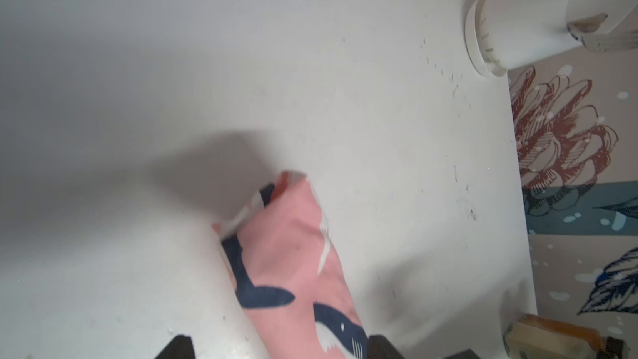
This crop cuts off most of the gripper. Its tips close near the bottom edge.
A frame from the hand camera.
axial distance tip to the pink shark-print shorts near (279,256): 5.4 cm
